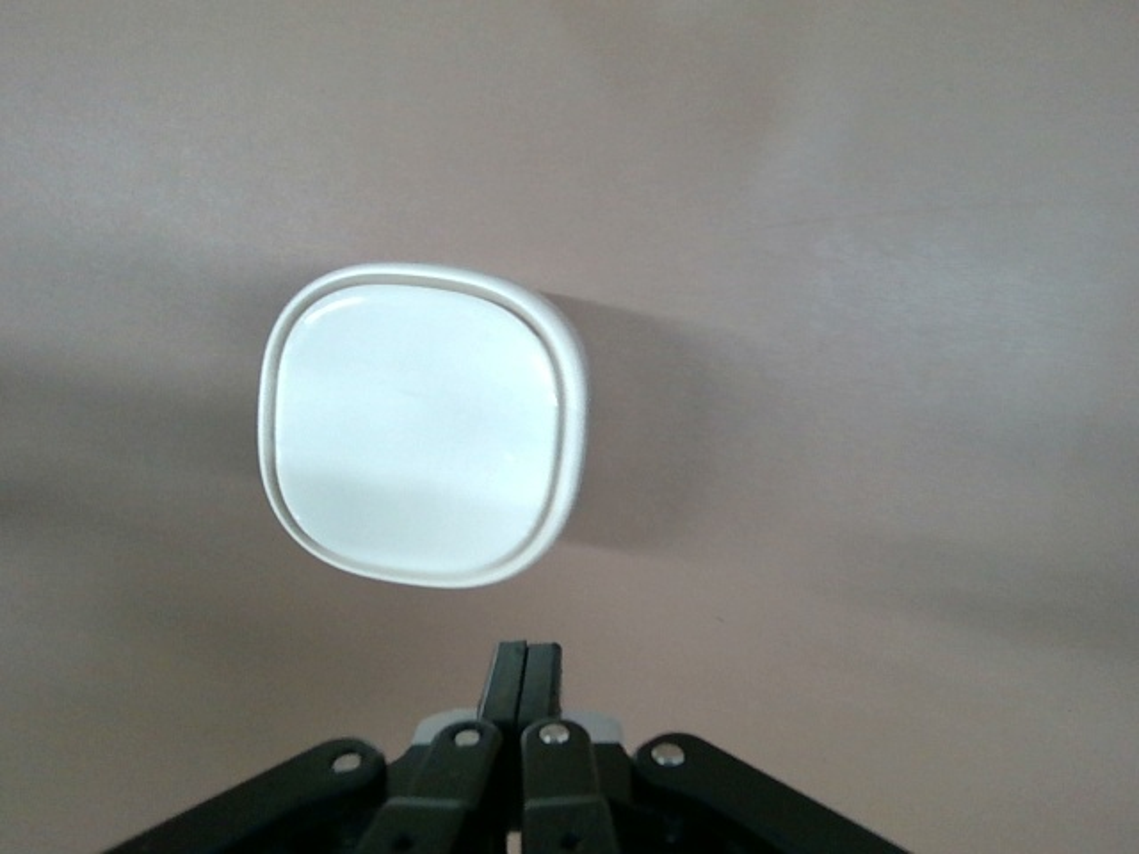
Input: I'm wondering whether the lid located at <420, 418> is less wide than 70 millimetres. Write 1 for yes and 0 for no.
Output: 0
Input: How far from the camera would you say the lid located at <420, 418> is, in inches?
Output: That's 10.8 inches.
